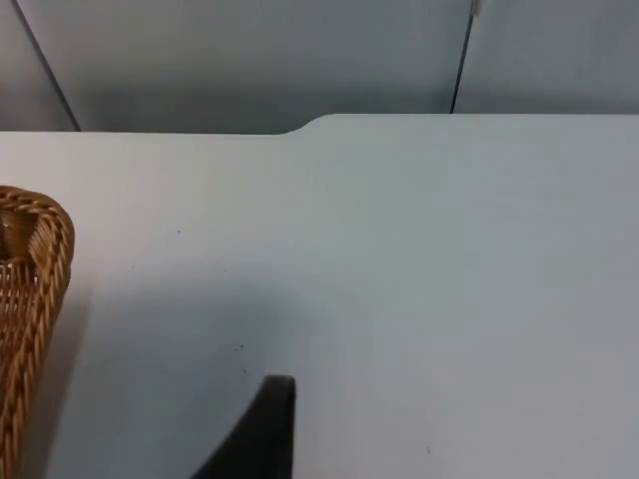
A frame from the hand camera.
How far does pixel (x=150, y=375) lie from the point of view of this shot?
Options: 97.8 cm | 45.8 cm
45.8 cm
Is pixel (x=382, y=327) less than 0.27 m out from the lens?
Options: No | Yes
No
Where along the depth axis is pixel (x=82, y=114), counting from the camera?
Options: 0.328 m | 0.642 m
0.642 m
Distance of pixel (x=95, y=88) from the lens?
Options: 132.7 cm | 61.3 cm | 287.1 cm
61.3 cm
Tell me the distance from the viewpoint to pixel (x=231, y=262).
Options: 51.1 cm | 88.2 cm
51.1 cm
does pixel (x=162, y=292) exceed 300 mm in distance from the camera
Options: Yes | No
Yes
